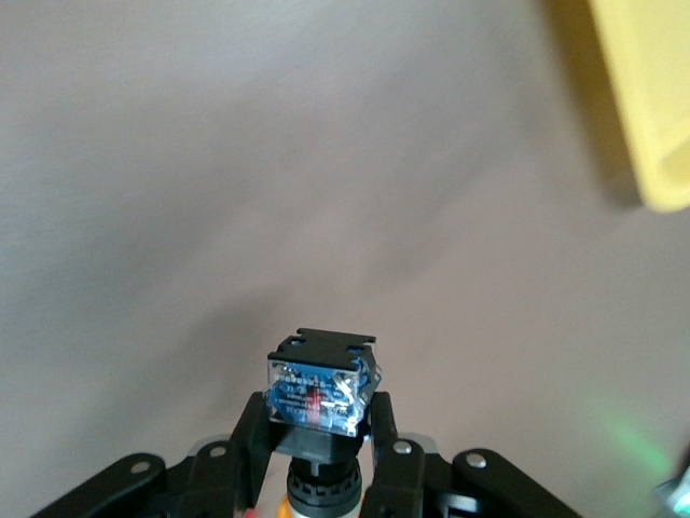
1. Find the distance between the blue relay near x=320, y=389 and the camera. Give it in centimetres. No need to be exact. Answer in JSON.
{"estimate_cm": 13}
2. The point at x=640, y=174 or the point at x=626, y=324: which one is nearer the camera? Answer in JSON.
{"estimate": "point at x=640, y=174"}
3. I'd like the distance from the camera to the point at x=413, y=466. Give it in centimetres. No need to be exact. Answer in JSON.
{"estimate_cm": 11}
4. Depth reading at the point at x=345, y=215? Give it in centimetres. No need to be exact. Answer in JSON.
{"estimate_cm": 25}
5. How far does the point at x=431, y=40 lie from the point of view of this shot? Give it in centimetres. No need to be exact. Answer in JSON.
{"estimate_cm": 22}
